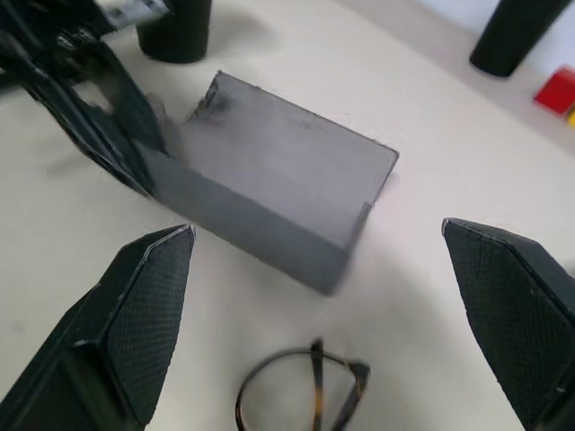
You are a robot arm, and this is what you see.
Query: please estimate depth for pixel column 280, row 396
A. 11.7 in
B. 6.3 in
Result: B
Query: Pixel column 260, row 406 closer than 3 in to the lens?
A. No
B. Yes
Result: A
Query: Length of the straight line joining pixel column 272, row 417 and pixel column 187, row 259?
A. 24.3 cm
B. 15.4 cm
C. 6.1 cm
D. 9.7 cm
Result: D
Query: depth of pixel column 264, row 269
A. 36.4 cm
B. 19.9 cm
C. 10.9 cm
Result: B
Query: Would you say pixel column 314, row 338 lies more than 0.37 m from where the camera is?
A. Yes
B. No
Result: B
